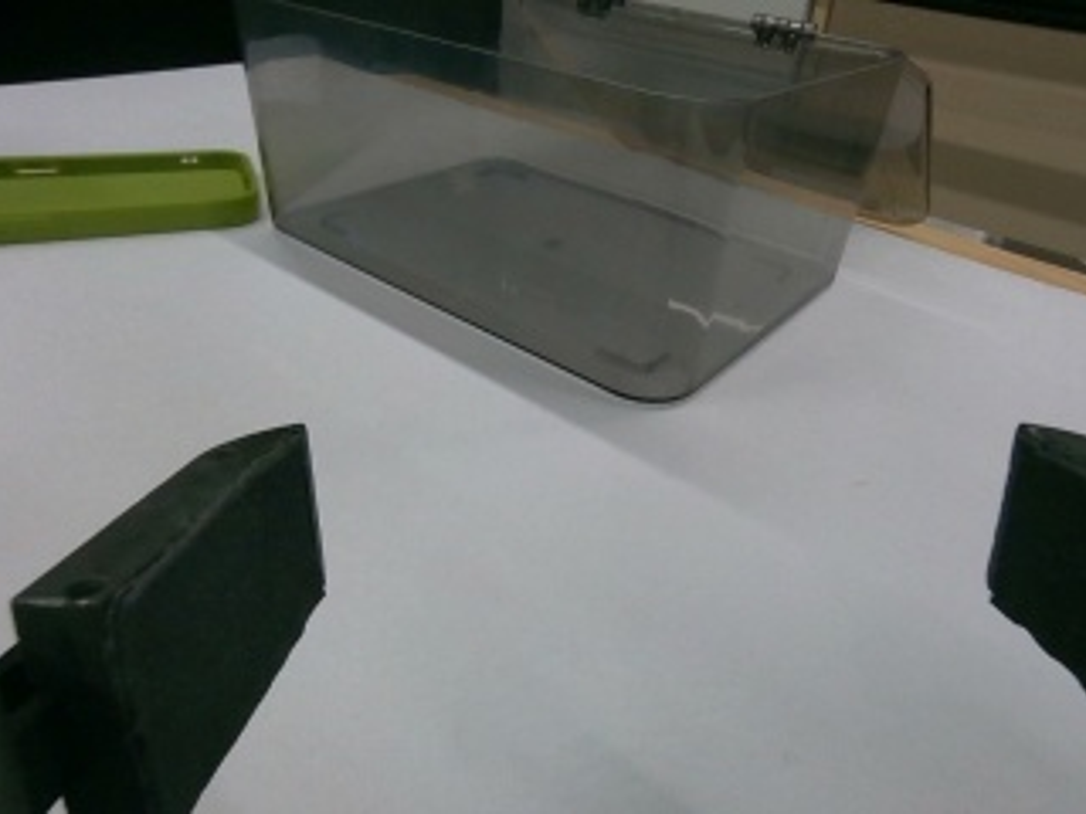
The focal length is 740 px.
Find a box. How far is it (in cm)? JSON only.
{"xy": [592, 164], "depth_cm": 21.5}
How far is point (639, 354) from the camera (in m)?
0.239
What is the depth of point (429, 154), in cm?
25.1
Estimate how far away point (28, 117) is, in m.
0.443
